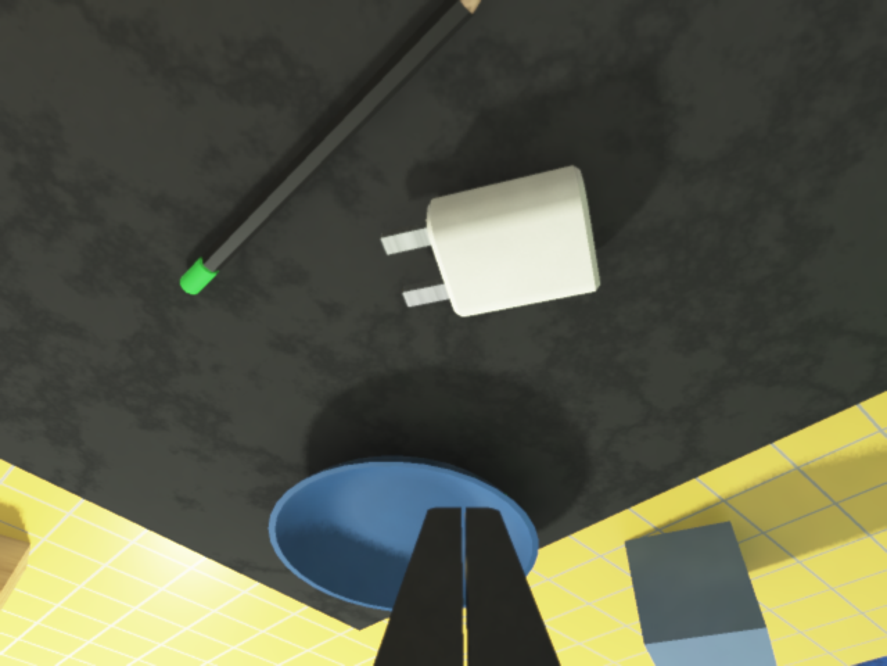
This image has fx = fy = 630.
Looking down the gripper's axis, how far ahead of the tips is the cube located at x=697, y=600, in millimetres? Approximately 71 millimetres.
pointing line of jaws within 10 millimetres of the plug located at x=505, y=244 No.
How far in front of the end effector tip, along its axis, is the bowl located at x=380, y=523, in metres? Approximately 0.108 metres.
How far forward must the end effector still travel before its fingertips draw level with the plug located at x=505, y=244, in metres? Approximately 0.080 metres.
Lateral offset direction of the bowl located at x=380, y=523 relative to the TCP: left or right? Left.
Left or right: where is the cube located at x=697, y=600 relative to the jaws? Right.
